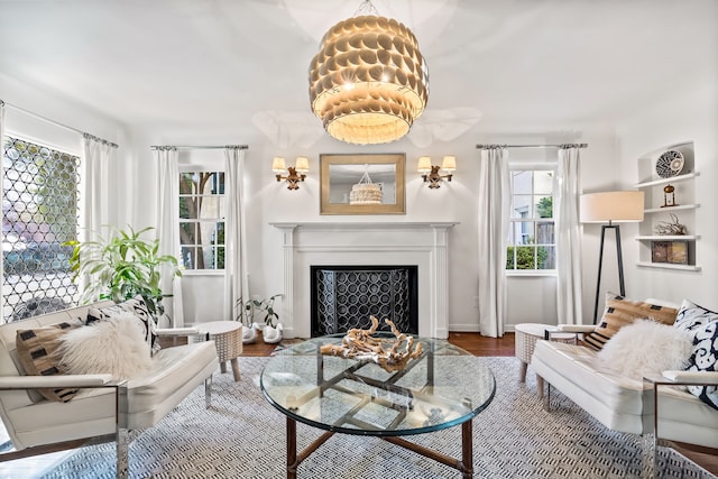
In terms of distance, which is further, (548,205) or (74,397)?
(548,205)

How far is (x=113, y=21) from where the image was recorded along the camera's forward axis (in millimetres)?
2035

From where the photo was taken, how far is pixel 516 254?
406 cm

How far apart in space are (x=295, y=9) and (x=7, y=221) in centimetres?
317

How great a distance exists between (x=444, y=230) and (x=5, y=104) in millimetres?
4250

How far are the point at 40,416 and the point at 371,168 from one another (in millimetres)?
3392

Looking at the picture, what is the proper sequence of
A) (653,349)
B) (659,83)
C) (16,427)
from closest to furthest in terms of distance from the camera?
(16,427), (653,349), (659,83)

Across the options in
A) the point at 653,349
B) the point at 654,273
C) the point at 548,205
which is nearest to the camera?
the point at 653,349

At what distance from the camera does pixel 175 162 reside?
3908mm

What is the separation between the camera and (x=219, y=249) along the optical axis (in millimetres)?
4094

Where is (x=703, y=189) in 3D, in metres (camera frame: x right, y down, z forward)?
(3.11, -0.46, 2.86)

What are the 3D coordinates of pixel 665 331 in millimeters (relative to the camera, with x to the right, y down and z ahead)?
(1626, 487, 1678)

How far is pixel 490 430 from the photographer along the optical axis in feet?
6.30

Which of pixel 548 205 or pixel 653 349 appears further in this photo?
pixel 548 205

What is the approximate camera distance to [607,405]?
5.00ft

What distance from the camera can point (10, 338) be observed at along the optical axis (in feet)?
4.88

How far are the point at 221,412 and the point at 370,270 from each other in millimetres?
2110

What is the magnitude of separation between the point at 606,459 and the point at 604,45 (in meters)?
2.66

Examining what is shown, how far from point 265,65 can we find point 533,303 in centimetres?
392

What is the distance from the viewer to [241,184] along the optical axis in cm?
386

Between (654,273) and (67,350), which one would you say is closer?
(67,350)

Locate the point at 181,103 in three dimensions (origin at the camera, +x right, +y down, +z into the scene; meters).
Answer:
(-1.82, -1.39, 3.24)

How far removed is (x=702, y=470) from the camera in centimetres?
157
